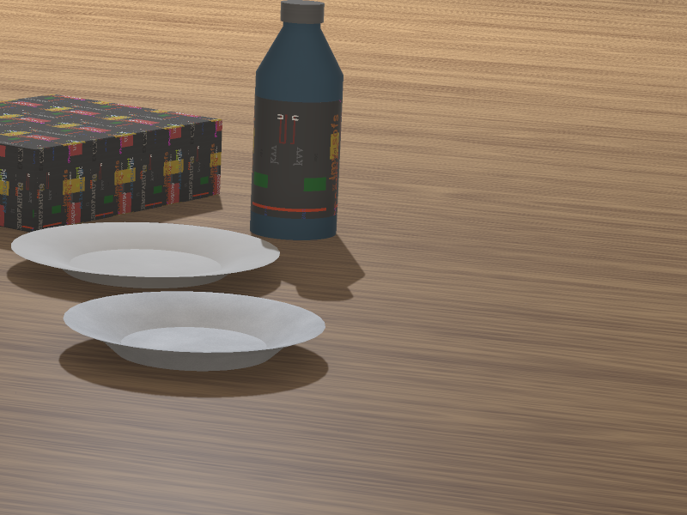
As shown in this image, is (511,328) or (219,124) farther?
(219,124)

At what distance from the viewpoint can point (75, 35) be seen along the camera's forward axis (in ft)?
9.08

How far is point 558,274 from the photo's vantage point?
1599 mm

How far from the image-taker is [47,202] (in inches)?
65.32

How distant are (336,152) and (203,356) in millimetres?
410

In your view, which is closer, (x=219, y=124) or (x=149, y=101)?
(x=219, y=124)

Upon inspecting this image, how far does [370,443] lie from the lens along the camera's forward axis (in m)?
1.19

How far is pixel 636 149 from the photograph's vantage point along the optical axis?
2.13m

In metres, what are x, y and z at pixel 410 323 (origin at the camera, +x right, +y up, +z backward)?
(0.040, -0.039, -1.442)

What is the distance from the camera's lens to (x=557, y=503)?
1.10 m

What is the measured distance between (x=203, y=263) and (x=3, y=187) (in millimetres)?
181

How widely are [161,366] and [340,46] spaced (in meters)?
1.50

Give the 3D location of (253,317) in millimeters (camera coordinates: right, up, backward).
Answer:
(-52, -34, -1391)

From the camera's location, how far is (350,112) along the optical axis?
227.2 centimetres

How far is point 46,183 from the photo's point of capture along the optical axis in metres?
1.66

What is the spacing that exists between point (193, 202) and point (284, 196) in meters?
0.14

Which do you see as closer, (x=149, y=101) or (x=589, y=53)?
(x=149, y=101)
